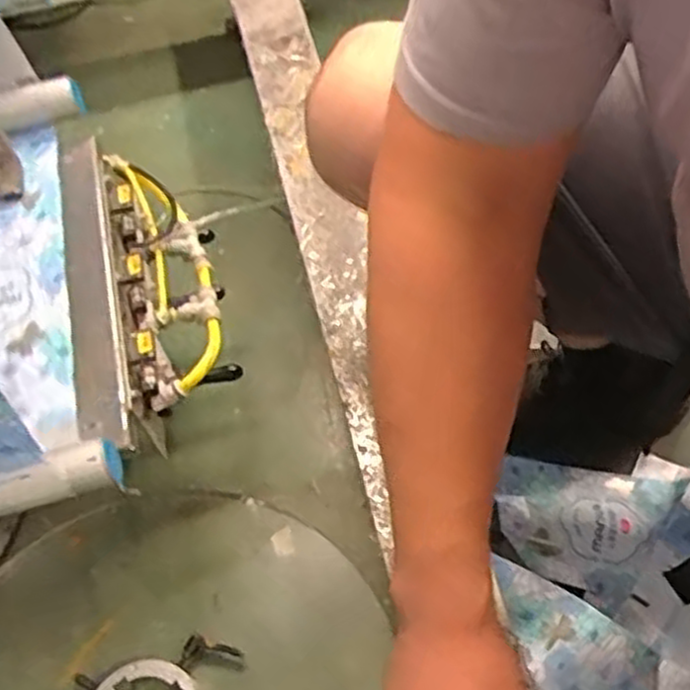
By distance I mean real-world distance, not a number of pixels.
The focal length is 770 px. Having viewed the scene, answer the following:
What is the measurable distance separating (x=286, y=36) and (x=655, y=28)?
2.709ft

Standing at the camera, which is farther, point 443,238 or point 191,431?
point 191,431

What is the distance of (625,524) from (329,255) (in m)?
0.404

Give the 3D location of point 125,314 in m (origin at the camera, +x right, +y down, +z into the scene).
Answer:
(-0.205, -0.024, 0.771)

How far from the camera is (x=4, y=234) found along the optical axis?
0.819 metres

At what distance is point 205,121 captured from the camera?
4.074 ft

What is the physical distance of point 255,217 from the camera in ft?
3.502

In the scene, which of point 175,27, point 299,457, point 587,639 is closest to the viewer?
point 587,639

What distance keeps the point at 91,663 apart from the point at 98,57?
3.156 ft

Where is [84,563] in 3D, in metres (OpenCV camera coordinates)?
(-0.279, 0.238, 0.842)

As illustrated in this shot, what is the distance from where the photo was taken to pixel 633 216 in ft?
1.757

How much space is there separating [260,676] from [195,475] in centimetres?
24.4

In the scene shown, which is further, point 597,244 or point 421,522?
point 597,244

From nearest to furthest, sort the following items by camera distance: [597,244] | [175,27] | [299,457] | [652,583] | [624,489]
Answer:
1. [597,244]
2. [652,583]
3. [624,489]
4. [299,457]
5. [175,27]

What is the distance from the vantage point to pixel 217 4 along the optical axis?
4.794ft

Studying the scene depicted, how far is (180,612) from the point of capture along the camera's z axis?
2.570 ft

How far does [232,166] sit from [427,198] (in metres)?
0.834

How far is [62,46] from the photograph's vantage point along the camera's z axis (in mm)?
1343

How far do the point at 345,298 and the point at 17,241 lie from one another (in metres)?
0.323

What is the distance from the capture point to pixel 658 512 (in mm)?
766

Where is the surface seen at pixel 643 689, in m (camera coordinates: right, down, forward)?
(0.219, 0.253, 0.520)

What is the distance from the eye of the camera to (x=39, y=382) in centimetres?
70.9

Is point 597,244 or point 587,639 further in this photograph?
point 587,639
